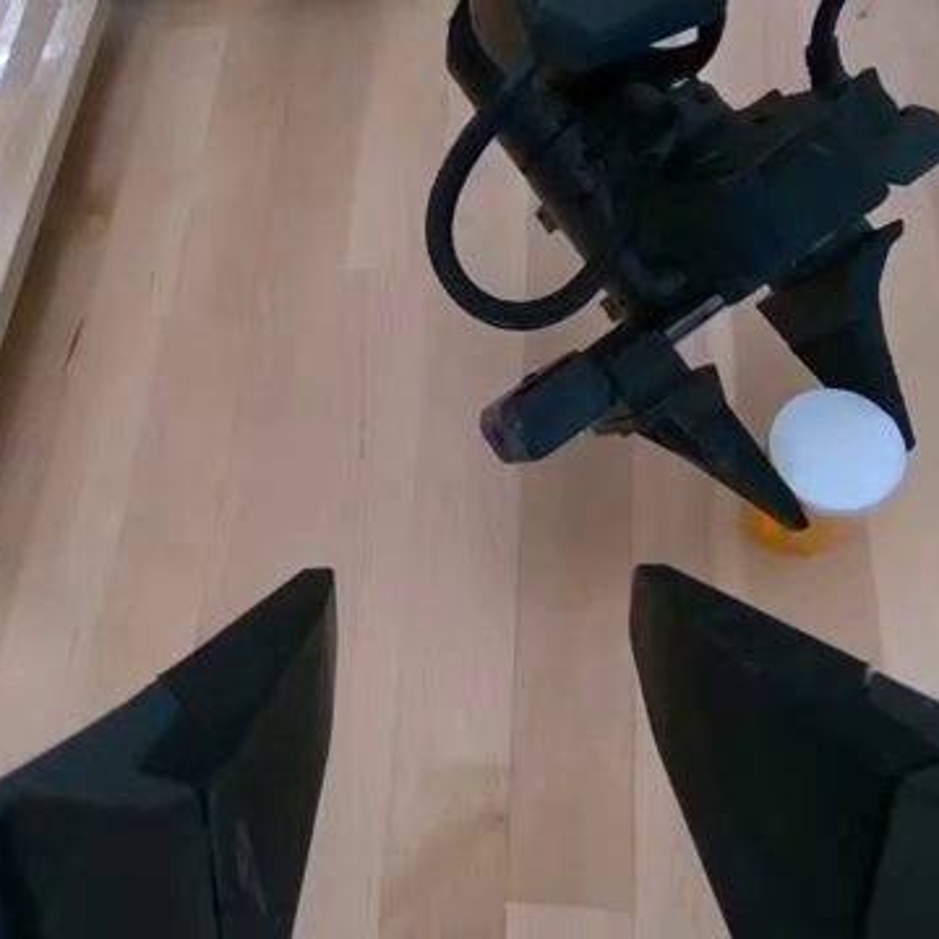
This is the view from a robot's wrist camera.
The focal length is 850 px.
With the gripper opened to 0.1 meters, will the white cap at (833,439) fit between the fingers? Answer: yes
